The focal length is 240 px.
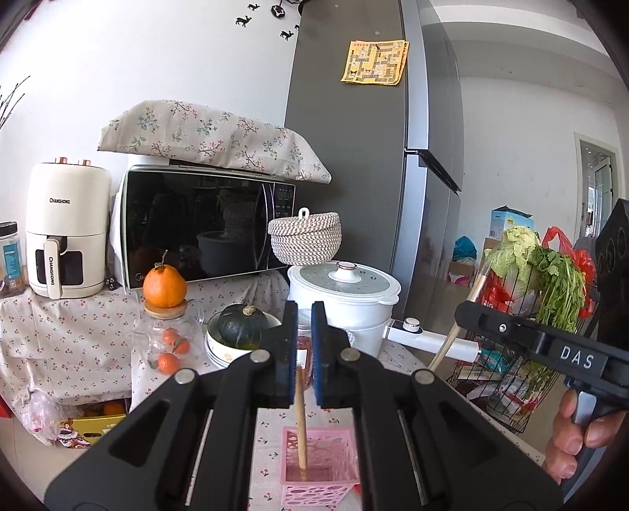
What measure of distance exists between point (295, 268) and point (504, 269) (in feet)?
1.465

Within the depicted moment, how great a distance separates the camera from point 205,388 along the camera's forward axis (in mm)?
65

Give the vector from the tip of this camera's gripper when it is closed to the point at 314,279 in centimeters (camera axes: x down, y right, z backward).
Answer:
(2.7, 2.1, -33.2)

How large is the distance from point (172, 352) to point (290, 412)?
0.251m

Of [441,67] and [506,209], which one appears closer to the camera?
[441,67]

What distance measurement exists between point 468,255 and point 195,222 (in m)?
2.629

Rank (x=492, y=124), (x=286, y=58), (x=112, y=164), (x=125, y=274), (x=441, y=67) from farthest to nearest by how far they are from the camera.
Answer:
(x=492, y=124)
(x=286, y=58)
(x=441, y=67)
(x=112, y=164)
(x=125, y=274)

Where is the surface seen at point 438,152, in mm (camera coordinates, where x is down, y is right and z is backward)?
(-303, 429, -645)

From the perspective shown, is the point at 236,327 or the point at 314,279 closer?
the point at 236,327

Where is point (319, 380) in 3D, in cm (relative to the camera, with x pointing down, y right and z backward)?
(4.4, 0.5, -7.1)

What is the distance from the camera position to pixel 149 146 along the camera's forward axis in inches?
13.25

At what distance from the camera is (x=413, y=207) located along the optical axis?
61.3cm

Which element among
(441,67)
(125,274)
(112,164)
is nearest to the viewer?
(125,274)

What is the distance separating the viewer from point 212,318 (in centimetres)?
43.4

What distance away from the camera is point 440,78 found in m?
0.627

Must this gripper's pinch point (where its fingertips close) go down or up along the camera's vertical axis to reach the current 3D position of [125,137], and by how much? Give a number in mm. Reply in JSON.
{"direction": "up", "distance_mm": 220}

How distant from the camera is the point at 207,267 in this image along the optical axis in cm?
53.8

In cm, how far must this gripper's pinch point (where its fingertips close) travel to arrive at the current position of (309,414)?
30.7

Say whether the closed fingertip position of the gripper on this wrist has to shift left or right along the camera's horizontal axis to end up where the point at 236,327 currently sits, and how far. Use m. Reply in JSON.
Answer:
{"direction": "left", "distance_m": 0.119}

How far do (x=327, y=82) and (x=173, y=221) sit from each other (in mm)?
748

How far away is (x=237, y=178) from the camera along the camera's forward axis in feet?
1.746

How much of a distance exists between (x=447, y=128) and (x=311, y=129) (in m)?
0.533

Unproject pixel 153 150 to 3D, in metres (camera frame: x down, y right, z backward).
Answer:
(-0.173, -0.267, -0.346)

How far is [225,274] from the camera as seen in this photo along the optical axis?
57.6cm

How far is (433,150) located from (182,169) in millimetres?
662

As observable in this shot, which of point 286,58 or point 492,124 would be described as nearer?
point 286,58

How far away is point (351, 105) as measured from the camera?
0.711m
